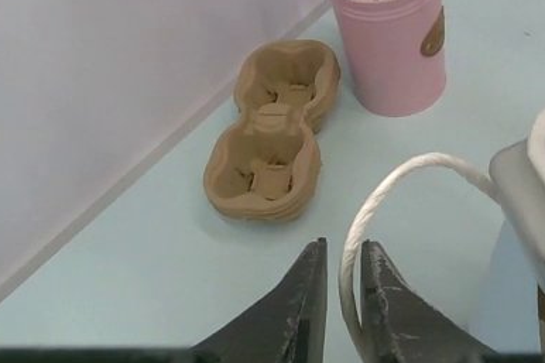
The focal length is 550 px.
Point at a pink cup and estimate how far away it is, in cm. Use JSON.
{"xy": [391, 37], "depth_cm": 51.1}
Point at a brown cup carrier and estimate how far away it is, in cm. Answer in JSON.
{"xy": [263, 168], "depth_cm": 57.1}
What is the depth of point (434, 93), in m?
0.596
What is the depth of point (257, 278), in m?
0.532
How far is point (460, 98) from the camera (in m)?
0.601
